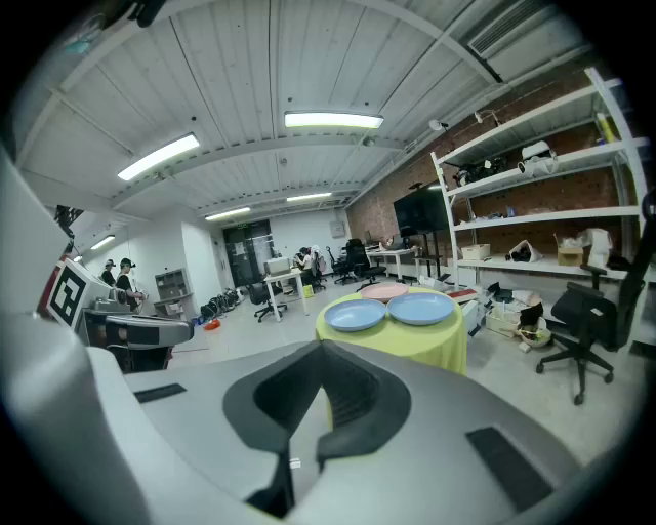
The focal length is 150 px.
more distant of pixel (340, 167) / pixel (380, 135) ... Pixel (340, 167)
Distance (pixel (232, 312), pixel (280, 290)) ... 5ft
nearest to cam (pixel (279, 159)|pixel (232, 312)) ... Pixel (279, 159)
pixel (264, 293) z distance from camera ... 9ft
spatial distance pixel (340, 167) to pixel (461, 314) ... 12ft
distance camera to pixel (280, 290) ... 9ft
